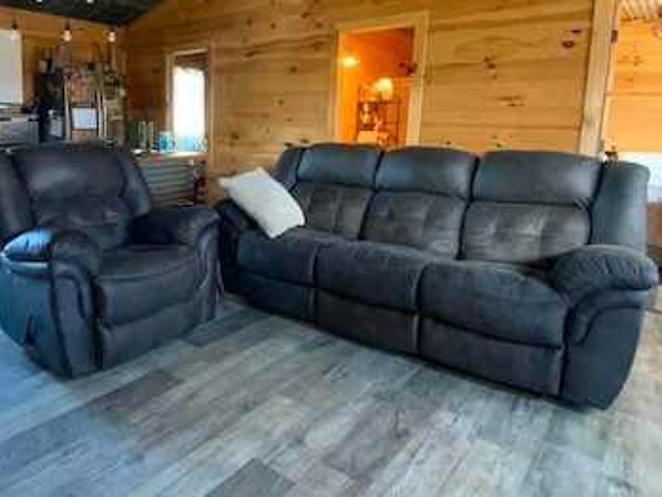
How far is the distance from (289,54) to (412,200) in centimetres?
220

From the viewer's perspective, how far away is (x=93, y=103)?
5134 millimetres

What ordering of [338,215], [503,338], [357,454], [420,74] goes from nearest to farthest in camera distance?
[357,454], [503,338], [338,215], [420,74]

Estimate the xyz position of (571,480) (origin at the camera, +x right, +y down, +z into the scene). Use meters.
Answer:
(0.76, 0.74, 1.92)

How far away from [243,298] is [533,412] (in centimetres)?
174

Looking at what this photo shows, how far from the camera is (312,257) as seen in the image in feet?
9.22

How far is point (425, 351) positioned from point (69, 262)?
1691 mm

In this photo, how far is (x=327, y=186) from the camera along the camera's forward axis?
3402 mm

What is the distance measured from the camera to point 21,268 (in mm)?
2083

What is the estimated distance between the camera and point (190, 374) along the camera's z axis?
90.7 inches

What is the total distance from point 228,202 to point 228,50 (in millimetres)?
2369

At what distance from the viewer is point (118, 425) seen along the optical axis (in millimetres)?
1880

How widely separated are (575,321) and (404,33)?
20.6 ft

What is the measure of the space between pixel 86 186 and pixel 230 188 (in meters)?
0.88

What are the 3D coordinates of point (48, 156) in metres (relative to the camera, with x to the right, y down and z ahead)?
(-1.58, -0.51, 2.53)

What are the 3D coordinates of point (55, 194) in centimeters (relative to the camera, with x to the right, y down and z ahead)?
(-152, -30, 252)

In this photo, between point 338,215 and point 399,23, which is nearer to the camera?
point 338,215

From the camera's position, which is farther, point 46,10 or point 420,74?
point 46,10

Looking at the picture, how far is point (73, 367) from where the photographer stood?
2.10m

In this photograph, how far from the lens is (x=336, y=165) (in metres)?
3.41

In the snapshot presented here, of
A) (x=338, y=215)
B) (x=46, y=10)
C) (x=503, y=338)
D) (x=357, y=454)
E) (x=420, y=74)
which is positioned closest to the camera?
(x=357, y=454)

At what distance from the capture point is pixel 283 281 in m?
2.94

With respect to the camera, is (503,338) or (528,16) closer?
(503,338)
